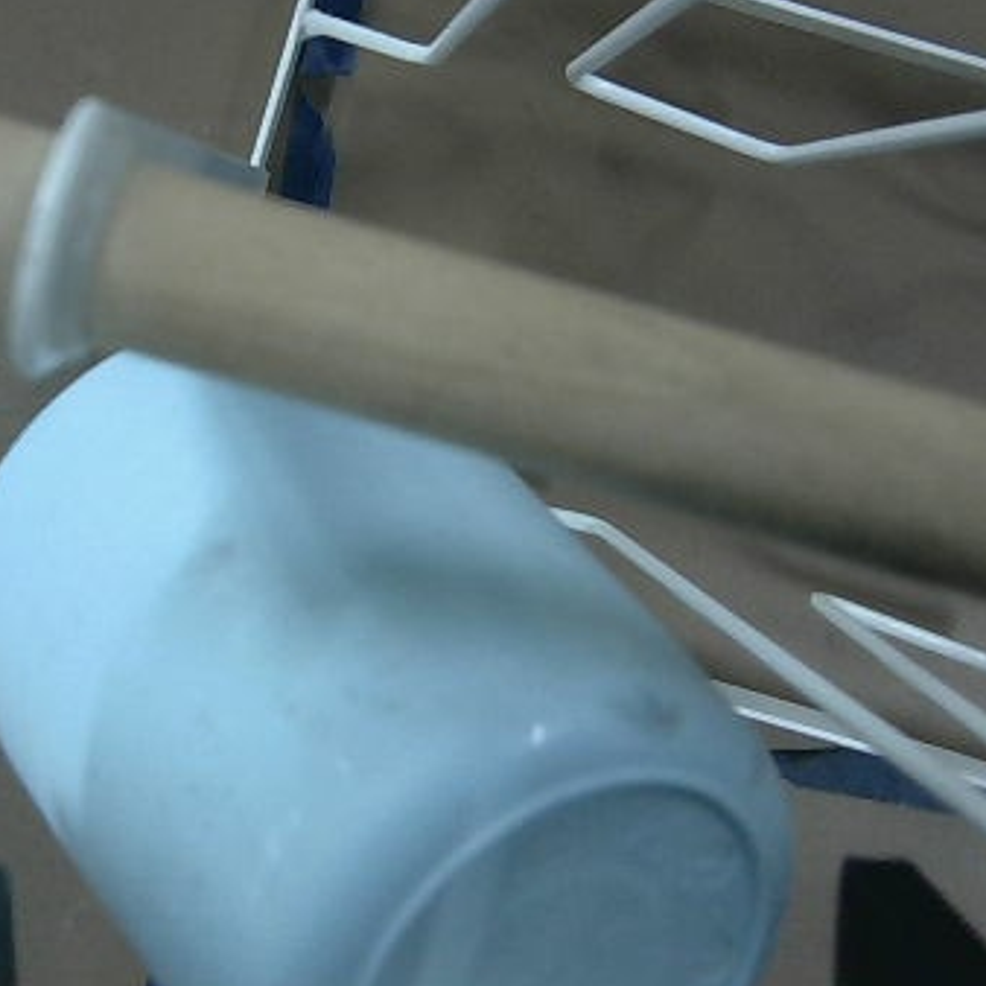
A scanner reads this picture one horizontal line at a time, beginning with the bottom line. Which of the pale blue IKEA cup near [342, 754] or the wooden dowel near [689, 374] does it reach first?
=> the pale blue IKEA cup
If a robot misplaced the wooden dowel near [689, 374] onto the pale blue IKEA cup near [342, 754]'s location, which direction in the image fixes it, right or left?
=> right
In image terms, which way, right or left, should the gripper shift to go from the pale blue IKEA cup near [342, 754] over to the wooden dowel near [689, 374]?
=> right
